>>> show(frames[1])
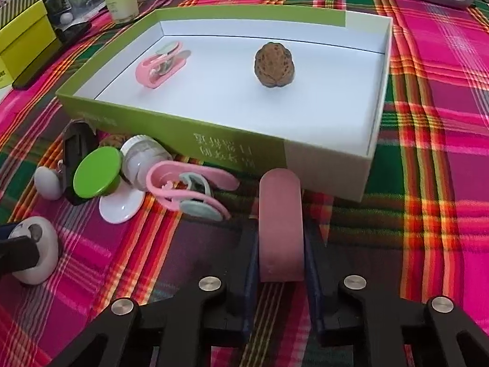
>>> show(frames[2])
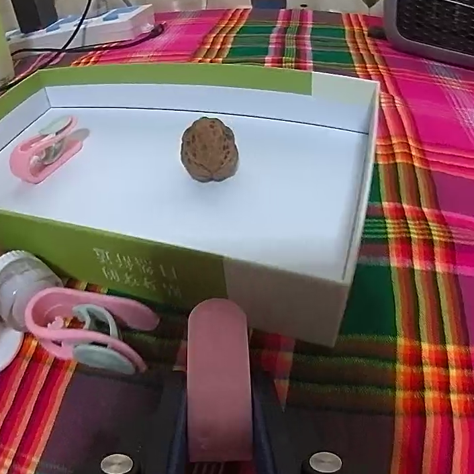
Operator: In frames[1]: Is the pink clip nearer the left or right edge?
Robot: left
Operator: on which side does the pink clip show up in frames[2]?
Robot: left
